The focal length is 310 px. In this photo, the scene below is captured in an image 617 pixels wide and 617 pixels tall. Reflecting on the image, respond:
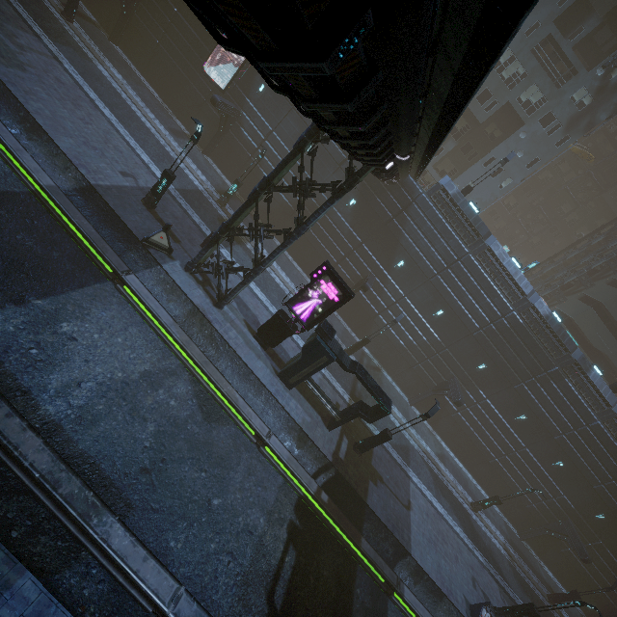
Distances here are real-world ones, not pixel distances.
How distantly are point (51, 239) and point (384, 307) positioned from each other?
23.2m

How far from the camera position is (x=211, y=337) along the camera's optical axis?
619 inches

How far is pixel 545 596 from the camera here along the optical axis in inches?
1069

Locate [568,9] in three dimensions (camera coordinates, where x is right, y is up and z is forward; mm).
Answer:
(24976, 28776, 29656)

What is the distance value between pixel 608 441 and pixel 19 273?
40802 mm

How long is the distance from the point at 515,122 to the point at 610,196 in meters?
31.0

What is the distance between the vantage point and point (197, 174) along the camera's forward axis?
24.2 m

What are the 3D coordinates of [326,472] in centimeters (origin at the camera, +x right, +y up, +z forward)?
(94, -871, 1634)

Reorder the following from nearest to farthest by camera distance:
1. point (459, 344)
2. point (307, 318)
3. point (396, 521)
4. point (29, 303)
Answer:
point (29, 303), point (307, 318), point (396, 521), point (459, 344)

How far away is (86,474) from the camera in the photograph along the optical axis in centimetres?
939

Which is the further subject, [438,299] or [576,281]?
[576,281]

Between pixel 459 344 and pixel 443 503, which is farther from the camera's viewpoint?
pixel 459 344

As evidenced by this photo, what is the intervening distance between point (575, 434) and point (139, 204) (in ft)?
123

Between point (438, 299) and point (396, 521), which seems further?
point (438, 299)

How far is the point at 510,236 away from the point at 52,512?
225 feet

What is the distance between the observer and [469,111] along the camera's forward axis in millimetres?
33406

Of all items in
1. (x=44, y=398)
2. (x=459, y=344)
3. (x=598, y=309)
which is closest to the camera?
(x=44, y=398)

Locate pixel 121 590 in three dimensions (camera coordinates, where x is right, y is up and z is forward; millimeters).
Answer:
(-5126, -7748, 8477)

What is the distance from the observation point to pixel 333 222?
2694 centimetres

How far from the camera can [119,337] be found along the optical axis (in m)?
12.7

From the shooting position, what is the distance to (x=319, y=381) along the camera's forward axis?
20.1 metres

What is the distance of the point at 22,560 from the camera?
23.0ft

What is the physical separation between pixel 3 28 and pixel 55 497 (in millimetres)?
24384
